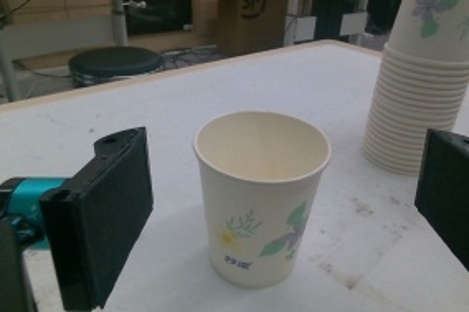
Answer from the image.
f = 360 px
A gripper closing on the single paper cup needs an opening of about 0.056 m.
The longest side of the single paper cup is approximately 0.097 m.
